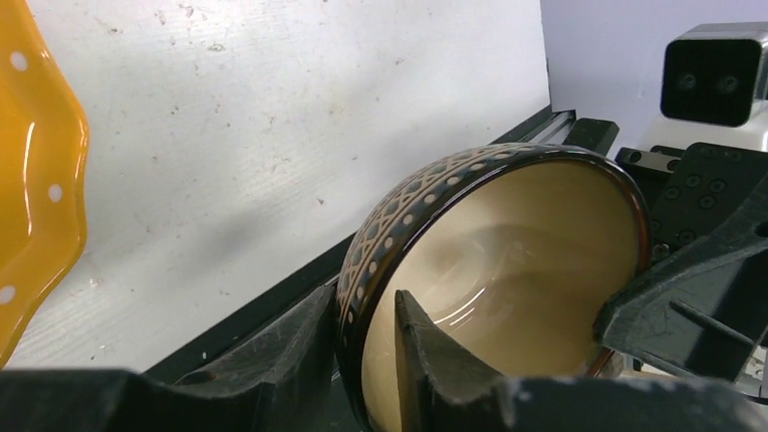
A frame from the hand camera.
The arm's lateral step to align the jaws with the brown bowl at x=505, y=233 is 5.4 cm to the right.
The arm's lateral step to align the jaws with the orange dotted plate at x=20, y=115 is 13.0 cm to the left.
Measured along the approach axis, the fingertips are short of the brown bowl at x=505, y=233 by 3.2 cm.
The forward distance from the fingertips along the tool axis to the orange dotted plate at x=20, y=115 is 5.6 cm.
